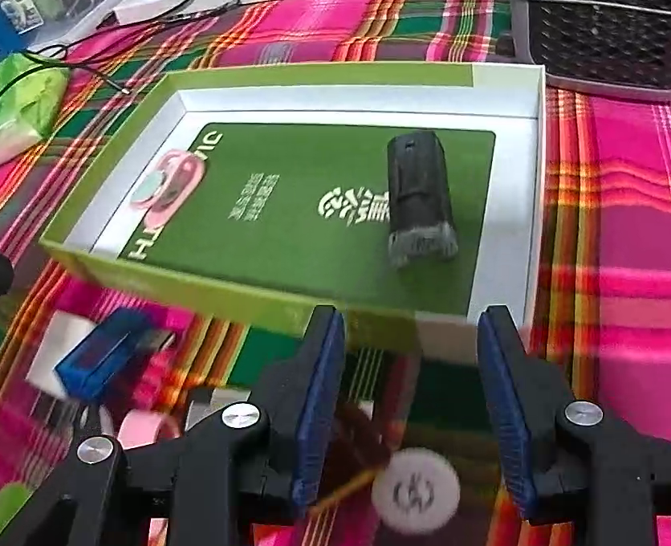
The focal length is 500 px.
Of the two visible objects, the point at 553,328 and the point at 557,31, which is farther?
the point at 557,31

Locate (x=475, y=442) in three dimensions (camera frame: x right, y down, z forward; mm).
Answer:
(47, 61, 161)

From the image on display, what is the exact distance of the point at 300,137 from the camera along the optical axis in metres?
0.274

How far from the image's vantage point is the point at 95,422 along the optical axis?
0.176m

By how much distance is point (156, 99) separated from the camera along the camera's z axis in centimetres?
29.3

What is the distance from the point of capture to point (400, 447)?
0.167 metres

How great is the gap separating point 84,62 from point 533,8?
17.97 inches

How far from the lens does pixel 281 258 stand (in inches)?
8.97

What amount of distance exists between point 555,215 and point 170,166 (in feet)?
0.675

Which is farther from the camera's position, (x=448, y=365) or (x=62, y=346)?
(x=62, y=346)

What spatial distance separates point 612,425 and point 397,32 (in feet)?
1.080

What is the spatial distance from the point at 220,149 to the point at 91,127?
0.509 feet

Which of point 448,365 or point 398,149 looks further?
point 398,149

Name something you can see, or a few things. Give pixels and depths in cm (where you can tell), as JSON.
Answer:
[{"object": "shallow green-and-white box", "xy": [490, 295]}, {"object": "white round disc", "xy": [416, 494], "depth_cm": 14.0}, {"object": "pink roll", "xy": [145, 431]}]

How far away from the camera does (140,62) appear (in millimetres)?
412

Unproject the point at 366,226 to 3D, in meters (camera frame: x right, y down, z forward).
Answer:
(0.014, -0.021, 0.226)

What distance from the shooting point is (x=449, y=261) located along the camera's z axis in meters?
0.205

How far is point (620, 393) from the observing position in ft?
0.503
